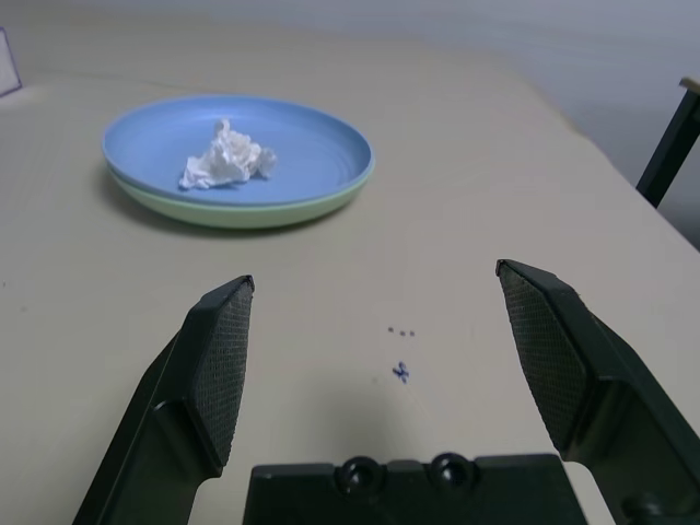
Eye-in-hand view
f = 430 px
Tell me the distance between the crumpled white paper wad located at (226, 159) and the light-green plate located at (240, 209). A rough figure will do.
58 mm
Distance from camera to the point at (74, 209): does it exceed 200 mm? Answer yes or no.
yes
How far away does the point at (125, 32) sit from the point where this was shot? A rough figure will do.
775 mm
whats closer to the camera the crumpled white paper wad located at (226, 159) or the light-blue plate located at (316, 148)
the crumpled white paper wad
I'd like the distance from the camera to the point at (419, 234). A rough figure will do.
318 mm
